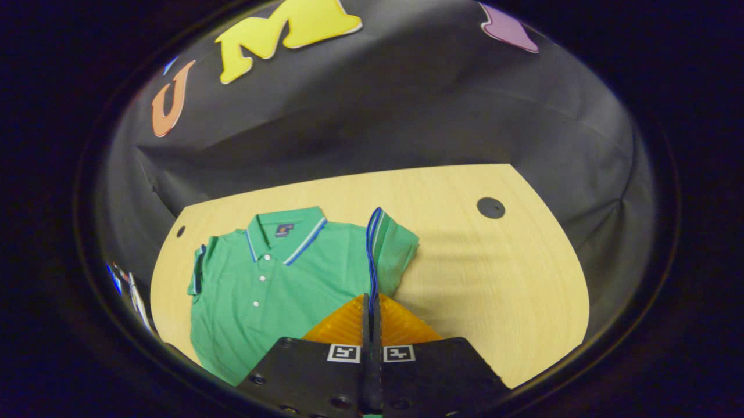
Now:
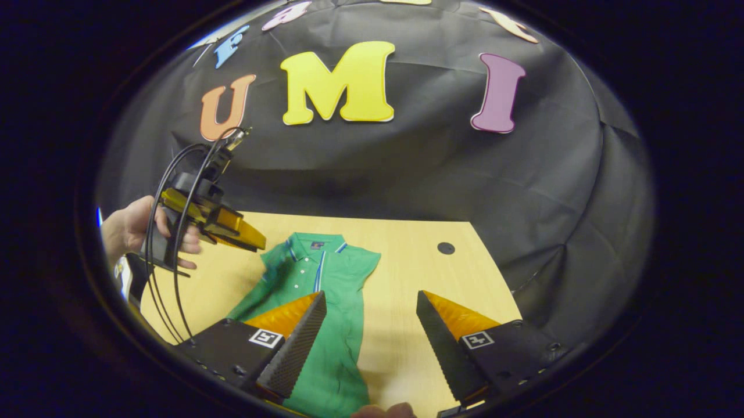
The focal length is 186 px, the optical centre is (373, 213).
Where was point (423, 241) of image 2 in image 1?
[452, 198]
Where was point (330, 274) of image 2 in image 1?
[301, 278]
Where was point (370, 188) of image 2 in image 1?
[354, 128]
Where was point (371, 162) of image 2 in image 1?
[345, 87]
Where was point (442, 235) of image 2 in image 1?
[479, 187]
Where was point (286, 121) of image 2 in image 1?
[224, 80]
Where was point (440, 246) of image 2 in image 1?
[481, 205]
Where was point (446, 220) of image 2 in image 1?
[478, 163]
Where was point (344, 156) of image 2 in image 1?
[303, 90]
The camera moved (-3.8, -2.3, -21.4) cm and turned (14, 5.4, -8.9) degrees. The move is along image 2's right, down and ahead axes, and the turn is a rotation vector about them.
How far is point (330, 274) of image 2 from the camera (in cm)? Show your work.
In image 1: (301, 278)
Lens distortion: too large to triangulate
Estimated depth ~ 40.1 cm
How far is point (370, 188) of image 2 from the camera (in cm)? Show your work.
In image 1: (354, 128)
Lens distortion: too large to triangulate
Estimated depth ~ 58.3 cm
